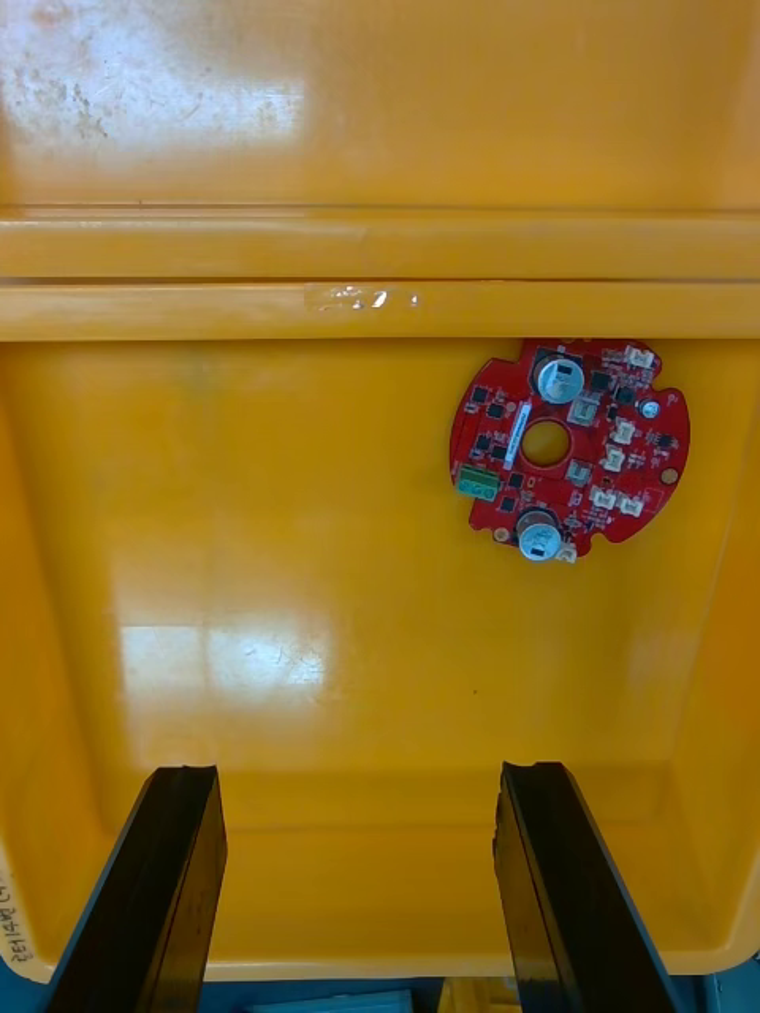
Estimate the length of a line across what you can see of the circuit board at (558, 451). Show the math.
Real size ≈ 9.2 cm
Edges: (450, 451), (687, 451)
Size in pixels = 687 - 450 = 237 px
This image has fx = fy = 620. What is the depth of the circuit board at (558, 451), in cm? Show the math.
Distance = focal length · real size / size in pixels = 620 · 9.2 / 237 = 24.1 cm
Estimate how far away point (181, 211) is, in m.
0.22
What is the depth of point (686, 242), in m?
0.17
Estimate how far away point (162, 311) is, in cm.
17.2
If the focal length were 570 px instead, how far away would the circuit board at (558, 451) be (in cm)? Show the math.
Distance = focal length · real size / size in pixels = 570 · 9.2 / 237 = 22.1 cm
